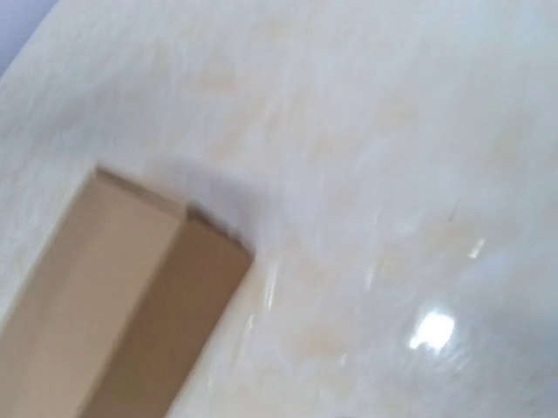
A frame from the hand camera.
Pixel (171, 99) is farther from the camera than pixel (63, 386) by 15.0 cm.
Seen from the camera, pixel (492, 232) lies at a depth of 17.5 cm.
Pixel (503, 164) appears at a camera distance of 18.5 cm.
